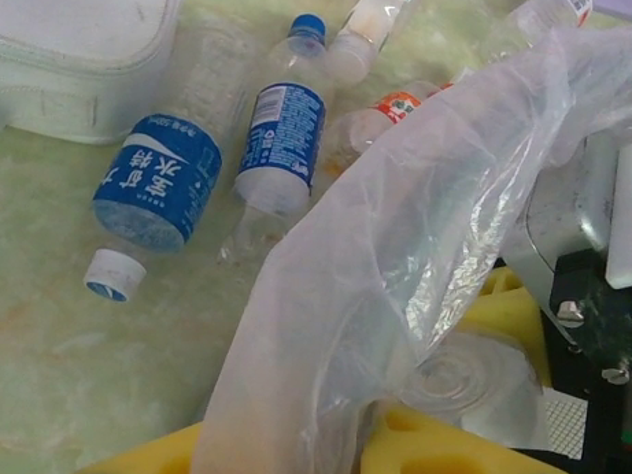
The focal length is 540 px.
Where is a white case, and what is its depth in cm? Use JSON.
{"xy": [28, 7], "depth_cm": 30.1}
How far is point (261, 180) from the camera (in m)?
0.363
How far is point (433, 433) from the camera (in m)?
0.075
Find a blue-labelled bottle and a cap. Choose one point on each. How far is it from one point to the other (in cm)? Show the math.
Blue-labelled bottle: pixel (152, 195), depth ≈ 31.8 cm
Cap: pixel (115, 274), depth ≈ 30.8 cm
Gap in the image plane ≈ 5.0 cm
Depth gap = 31.8 − 30.8 = 1.0 cm
Total distance = √(gap in the image plane² + depth gap²) = √(5.0² + 1.0²) = 5.1 cm
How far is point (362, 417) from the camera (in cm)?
7.8
